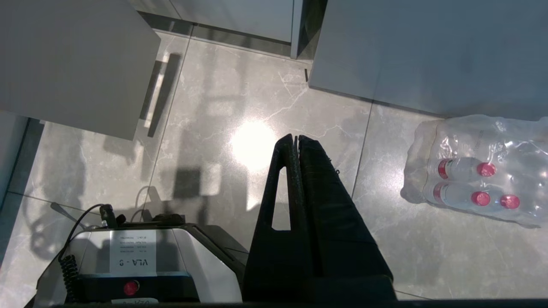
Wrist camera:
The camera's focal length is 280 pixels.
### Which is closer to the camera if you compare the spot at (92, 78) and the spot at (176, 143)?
the spot at (92, 78)

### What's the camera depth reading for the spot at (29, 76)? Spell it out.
four hundred fifty-one millimetres

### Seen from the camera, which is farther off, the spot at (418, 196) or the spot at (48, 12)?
the spot at (418, 196)

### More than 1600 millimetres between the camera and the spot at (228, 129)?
no

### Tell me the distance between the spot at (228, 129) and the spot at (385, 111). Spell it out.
four hundred seventy millimetres

